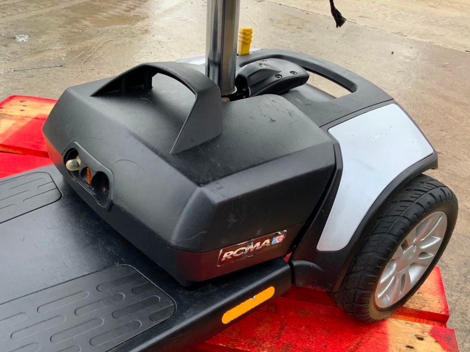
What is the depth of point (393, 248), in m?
0.613
